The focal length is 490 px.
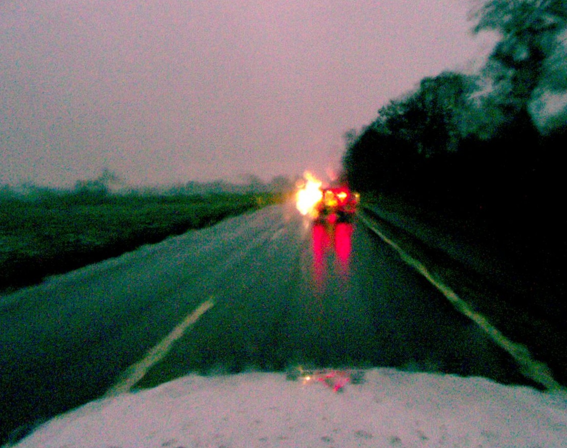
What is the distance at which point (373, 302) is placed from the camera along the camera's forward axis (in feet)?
21.3

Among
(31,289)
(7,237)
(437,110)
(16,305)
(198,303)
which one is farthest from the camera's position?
(437,110)

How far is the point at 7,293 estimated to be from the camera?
327 inches

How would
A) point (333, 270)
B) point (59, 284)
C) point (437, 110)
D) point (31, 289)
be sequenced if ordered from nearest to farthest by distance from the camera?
1. point (31, 289)
2. point (59, 284)
3. point (333, 270)
4. point (437, 110)

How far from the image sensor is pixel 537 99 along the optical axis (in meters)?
17.7

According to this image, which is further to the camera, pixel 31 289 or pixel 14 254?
pixel 14 254

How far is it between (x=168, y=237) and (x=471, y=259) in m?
11.7

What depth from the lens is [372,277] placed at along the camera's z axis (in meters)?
8.23

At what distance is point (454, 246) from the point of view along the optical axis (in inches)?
518

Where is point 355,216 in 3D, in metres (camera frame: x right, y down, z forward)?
(3.32, -0.37, 21.79)

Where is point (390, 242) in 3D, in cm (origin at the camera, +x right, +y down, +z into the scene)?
(303, 49, 1355)

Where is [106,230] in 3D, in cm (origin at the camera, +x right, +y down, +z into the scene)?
(-1177, 37, 3426)

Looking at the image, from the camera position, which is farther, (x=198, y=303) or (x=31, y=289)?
(x=31, y=289)

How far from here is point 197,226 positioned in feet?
79.8

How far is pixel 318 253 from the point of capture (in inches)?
861

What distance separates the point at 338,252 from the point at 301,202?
2.74 metres

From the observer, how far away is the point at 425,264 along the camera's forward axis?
29.1ft

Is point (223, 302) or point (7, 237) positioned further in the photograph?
point (7, 237)

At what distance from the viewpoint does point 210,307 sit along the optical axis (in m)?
6.65

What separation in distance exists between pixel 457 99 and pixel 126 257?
3038 centimetres

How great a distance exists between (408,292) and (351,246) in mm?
14786

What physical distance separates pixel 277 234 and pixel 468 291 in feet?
29.3

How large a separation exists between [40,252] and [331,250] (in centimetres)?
1292
